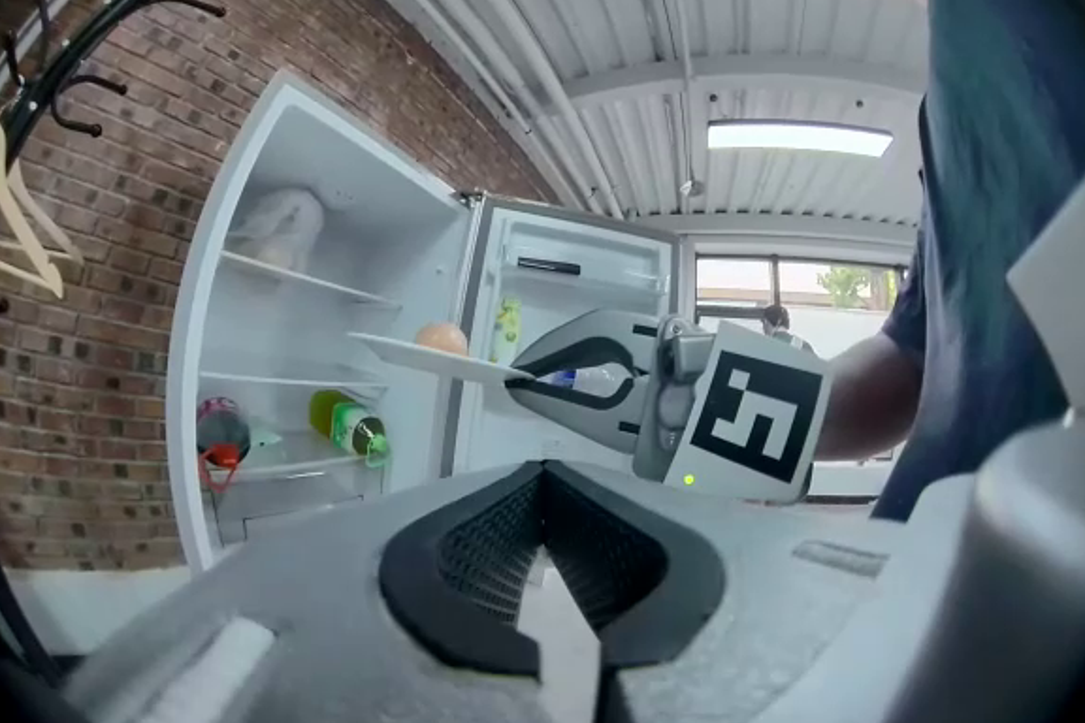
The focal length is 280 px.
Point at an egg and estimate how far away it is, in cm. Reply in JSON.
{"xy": [441, 336], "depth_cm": 19.6}
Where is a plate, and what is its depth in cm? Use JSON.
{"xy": [458, 369], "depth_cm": 19.1}
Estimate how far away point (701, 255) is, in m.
3.160
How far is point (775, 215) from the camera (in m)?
2.474
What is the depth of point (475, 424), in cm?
53.8
